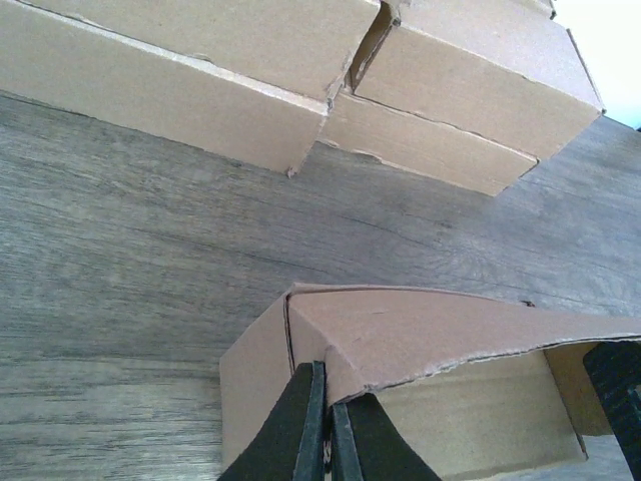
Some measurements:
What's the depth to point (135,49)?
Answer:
~188 mm
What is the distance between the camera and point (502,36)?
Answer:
~258 mm
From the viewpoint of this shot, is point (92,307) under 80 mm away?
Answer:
no
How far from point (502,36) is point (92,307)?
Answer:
~293 mm
